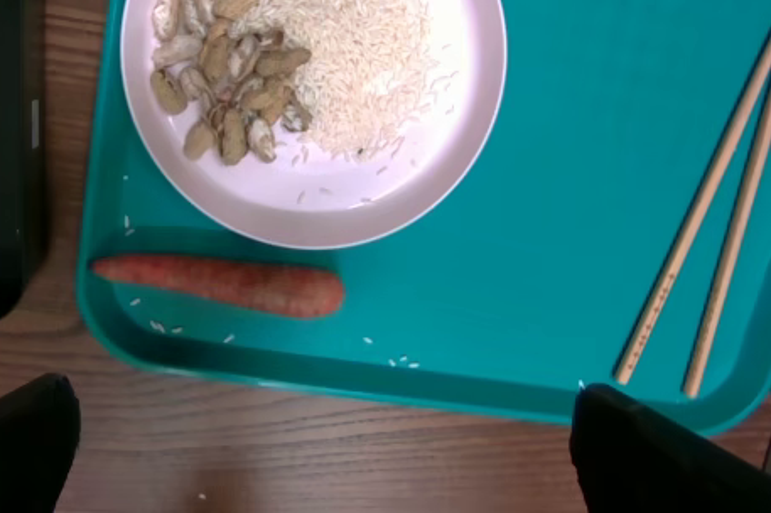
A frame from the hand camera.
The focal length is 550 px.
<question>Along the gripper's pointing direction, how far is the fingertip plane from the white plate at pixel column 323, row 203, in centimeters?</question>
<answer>about 19.5 cm</answer>
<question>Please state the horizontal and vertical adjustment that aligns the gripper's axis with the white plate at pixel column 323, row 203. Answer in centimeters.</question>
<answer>left 0.2 cm and down 5.4 cm</answer>
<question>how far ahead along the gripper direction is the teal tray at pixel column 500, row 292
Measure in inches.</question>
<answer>about 7.7 in</answer>
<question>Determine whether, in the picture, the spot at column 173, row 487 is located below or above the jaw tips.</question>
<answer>below</answer>
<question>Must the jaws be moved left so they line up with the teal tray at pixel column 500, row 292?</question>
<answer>no</answer>
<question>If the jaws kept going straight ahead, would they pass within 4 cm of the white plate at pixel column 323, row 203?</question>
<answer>no</answer>
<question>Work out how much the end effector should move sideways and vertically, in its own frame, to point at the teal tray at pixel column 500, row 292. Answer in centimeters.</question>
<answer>right 10.0 cm and down 11.1 cm</answer>
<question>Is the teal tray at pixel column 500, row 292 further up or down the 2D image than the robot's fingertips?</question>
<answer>up</answer>
